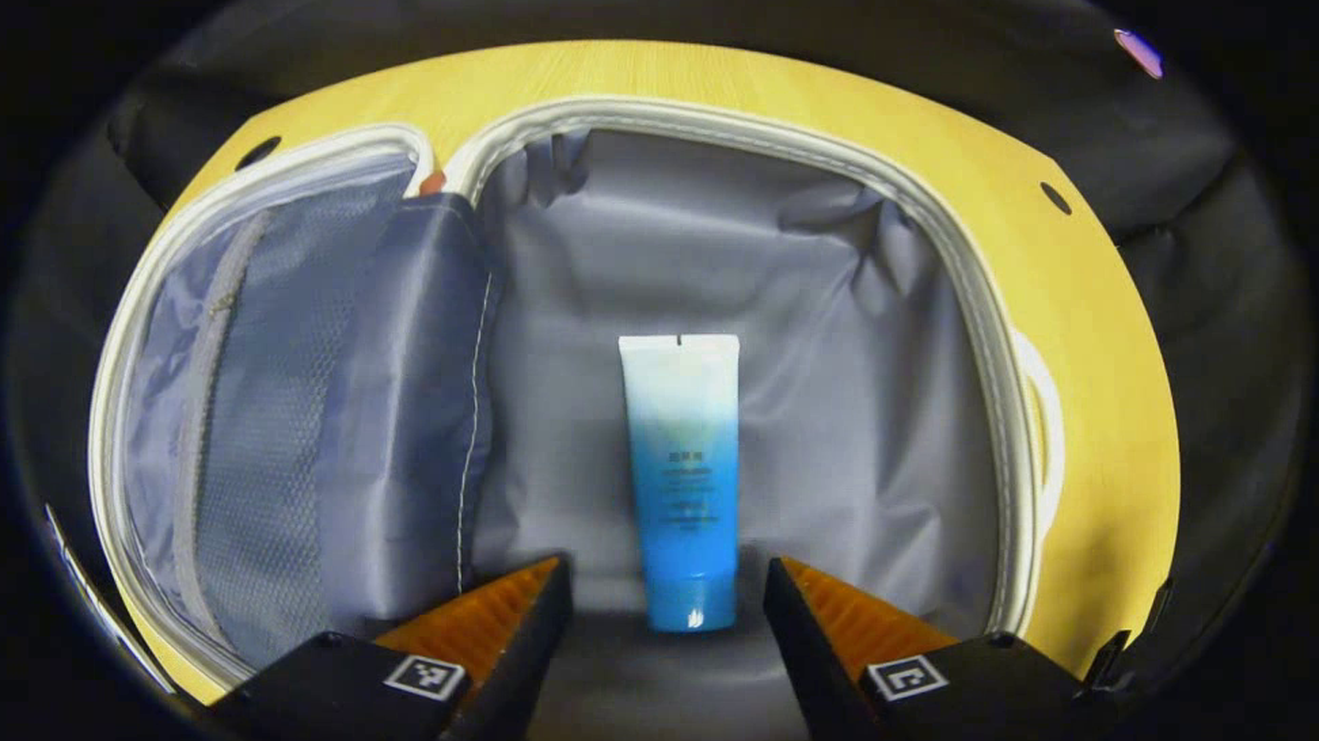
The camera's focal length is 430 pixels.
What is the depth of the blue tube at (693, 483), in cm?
15.0
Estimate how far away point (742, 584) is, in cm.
15.1
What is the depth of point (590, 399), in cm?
16.2
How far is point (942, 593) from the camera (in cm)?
13.2
